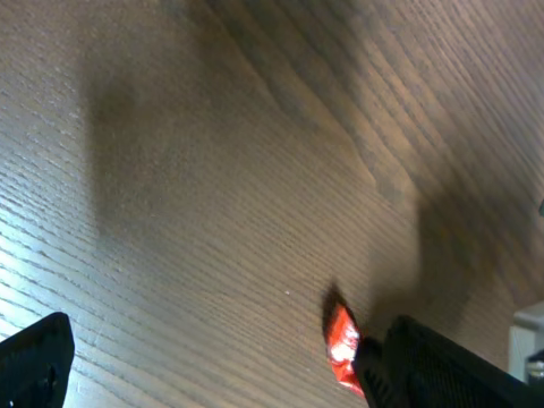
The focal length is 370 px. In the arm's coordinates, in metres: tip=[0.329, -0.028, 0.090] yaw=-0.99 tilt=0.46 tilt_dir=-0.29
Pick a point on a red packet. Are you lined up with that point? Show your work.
Red packet: at (342, 334)
Going straight down, the gripper lands at: (154, 238)
Offset right in the picture ~ 0.120 m
Offset up in the picture ~ -0.074 m
Picture right, in the arm's axes = (cos(yaw), sin(yaw)) = (cos(-0.99), sin(-0.99)) = (0.549, -0.836)
Picture up, in the arm's axes = (-sin(yaw), cos(yaw)) = (0.836, 0.549)
Move = offset right * picture right + offset up * picture up = 0.120 * (0.549, -0.836) + (-0.074) * (0.836, 0.549) = (0.004, -0.141) m
Target = tip + move = (0.329, -0.028) + (0.004, -0.141) = (0.333, -0.169) m
Distance to move = sqrt(0.004**2 + (-0.141)**2) = 0.141 m
Lined up (within 0.02 m)? 0.141 >= 0.02, so no
